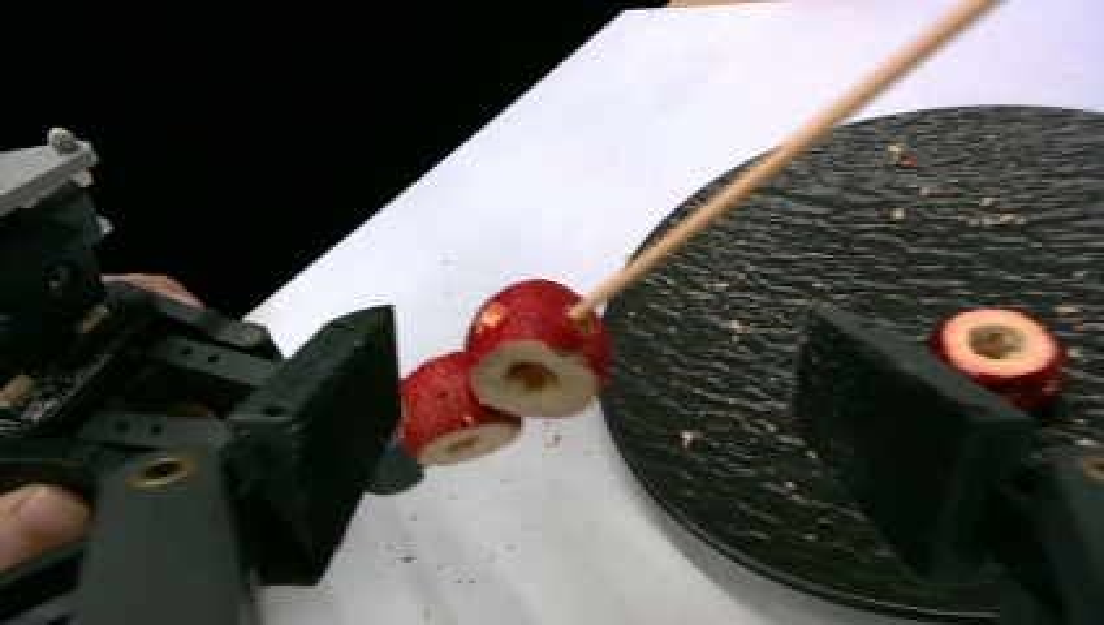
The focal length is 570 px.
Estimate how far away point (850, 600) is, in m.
0.138
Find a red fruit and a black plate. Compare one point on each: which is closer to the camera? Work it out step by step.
Red fruit: at (454, 430), depth ~ 12.7 cm
Black plate: at (936, 238), depth ~ 21.1 cm
Compare the depths: 12.7 < 21.1
Closer to the camera: red fruit
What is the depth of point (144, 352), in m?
0.174
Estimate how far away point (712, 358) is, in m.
0.220
